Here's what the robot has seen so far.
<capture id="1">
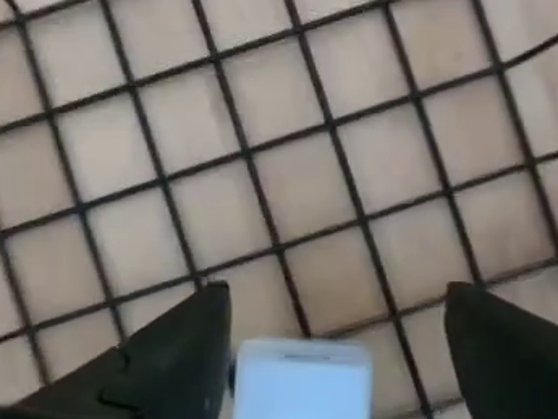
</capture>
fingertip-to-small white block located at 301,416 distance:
3.0 centimeters
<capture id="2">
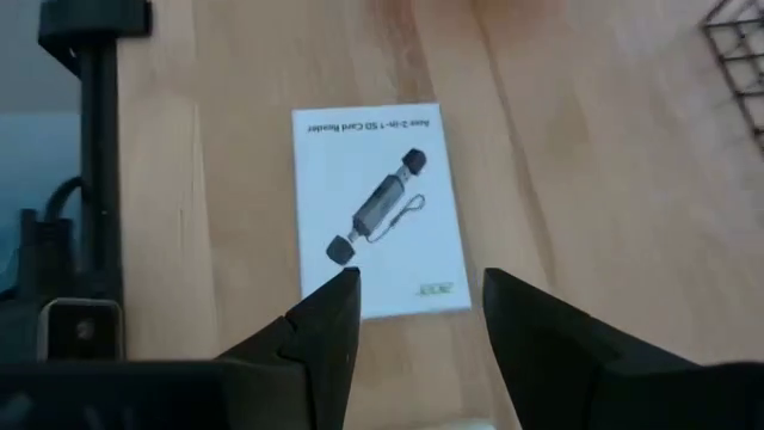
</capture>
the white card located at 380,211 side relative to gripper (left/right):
left
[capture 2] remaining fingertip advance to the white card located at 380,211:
9.9 centimeters
